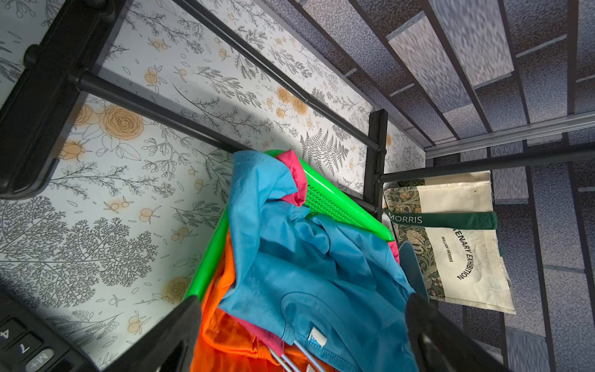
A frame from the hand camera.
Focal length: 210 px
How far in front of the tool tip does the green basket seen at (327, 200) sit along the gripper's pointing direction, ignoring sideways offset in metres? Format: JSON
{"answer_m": 0.237}
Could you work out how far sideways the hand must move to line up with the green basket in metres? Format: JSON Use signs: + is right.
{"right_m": 0.045}
